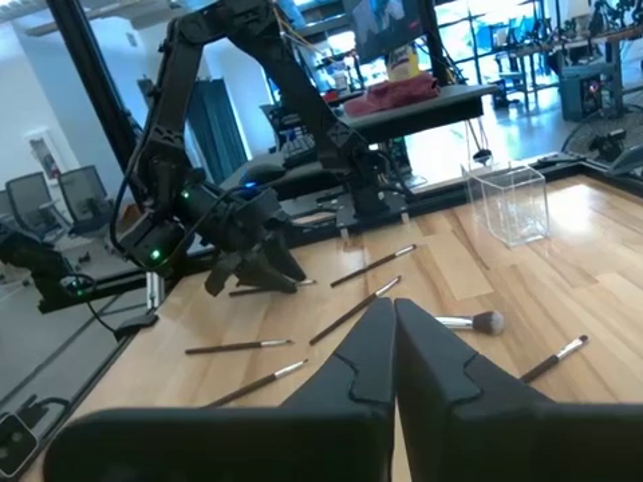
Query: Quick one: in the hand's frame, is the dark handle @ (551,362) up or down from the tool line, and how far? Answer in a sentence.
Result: In the wrist view, the vertical jog that puts the tool tip in line with the dark handle @ (551,362) is 155 mm down.
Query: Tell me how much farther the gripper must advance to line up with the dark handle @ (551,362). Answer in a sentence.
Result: Looking down the gripper's axis, the fingertips are behind the dark handle @ (551,362) by 198 mm.
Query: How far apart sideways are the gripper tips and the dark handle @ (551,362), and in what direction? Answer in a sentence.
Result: For the fingers to line up with the dark handle @ (551,362), the hand should shift 148 mm to the right.
